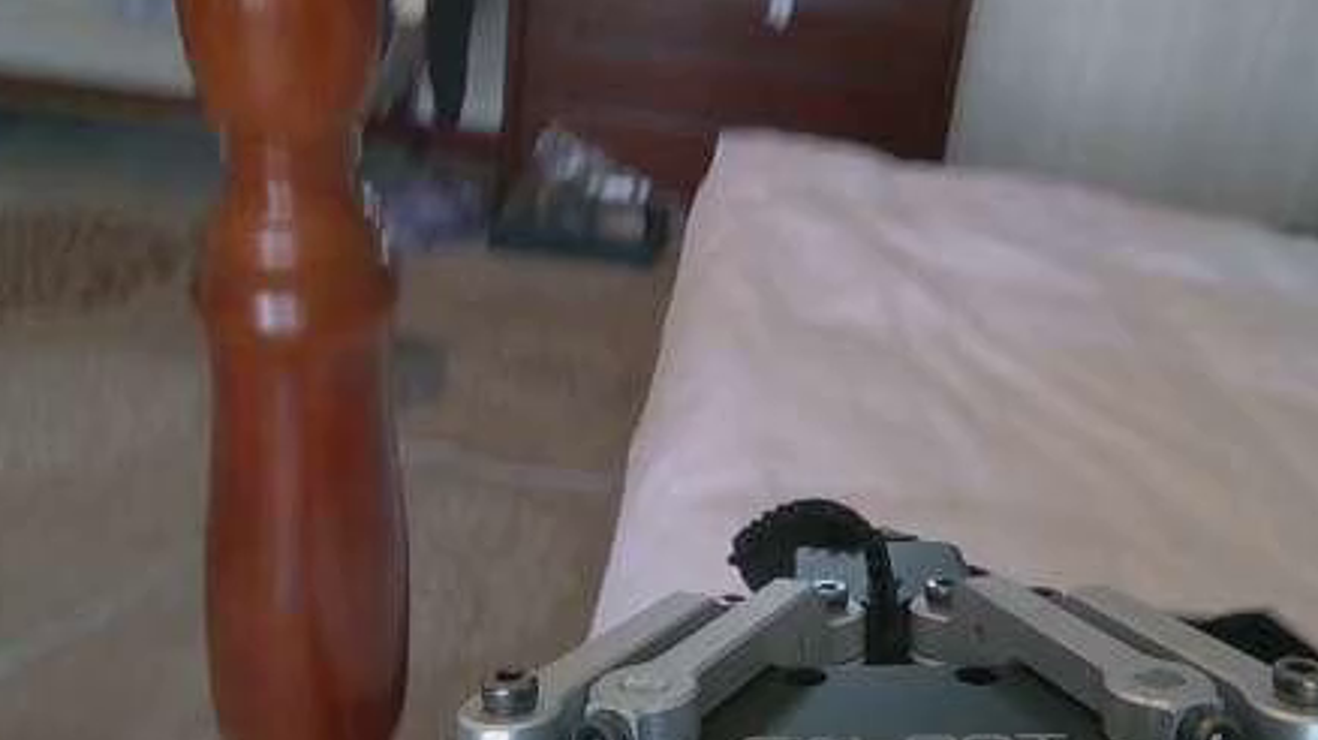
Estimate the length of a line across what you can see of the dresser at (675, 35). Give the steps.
Physical size ≈ 113.5 cm
Edges: (515, 11), (955, 78)
Size in the image = √((955 - 515)² + (78 - 11)²) = 445 px
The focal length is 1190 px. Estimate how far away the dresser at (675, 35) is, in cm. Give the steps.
Depth = focal length × physical size / size in the image = 1190 × 113.5 / 445 = 303.5 cm
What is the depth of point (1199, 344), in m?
1.204
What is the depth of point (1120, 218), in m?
1.590
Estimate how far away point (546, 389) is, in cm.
225.6
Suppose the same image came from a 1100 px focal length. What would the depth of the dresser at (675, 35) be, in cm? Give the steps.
Depth = focal length × physical size / size in the image = 1100 × 113.5 / 445 = 280.6 cm
